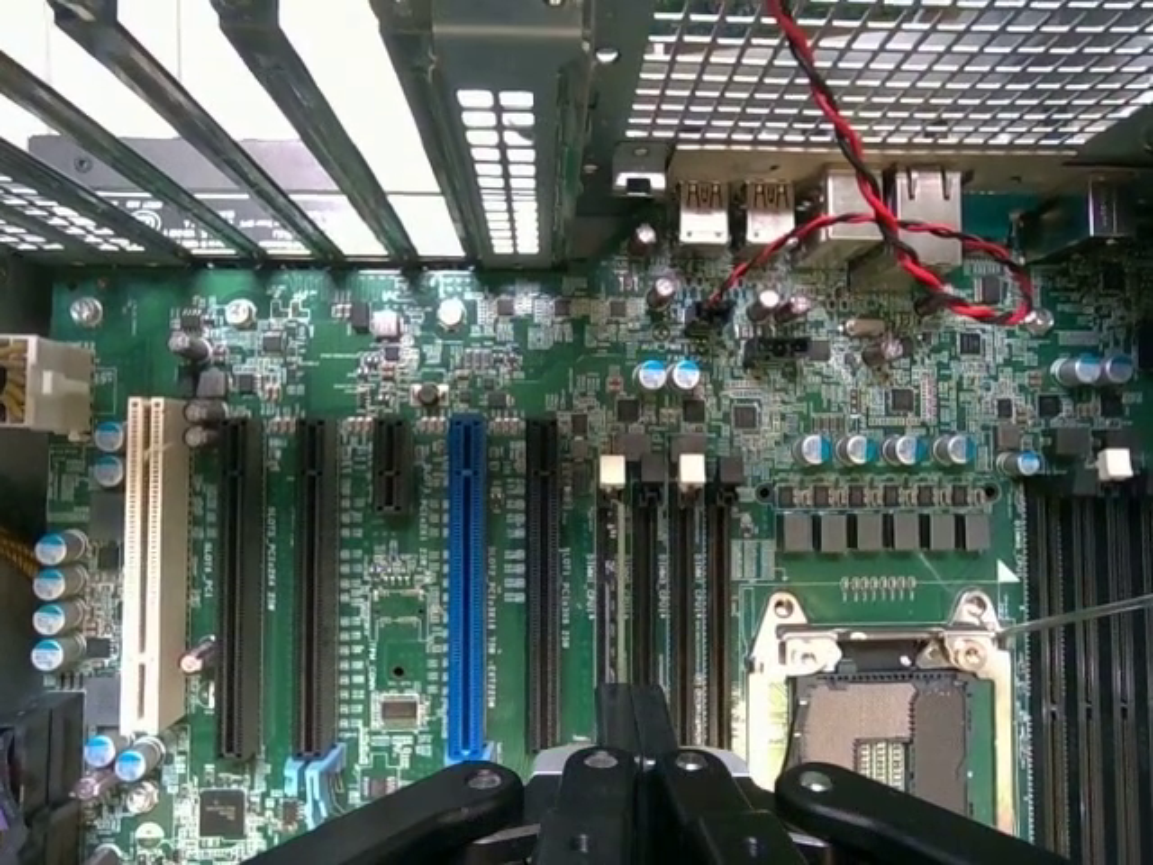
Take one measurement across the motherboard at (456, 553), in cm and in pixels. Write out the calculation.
Actual size ≈ 27.4 cm
Endpoints: (46, 568), (1025, 534)
Size in pixels = √((1025 - 46)² + (568 - 534)²) = 980 px
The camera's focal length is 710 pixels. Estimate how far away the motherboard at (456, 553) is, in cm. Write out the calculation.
Distance from the camera = focal length · actual size / size in pixels = 710 · 27.4 / 980 = 19.9 cm
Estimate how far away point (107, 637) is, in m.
0.192
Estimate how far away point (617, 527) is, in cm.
19.9
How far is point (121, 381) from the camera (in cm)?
19.6
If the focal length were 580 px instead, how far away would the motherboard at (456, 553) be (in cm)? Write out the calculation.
Distance from the camera = focal length · actual size / size in pixels = 580 · 27.4 / 980 = 16.2 cm
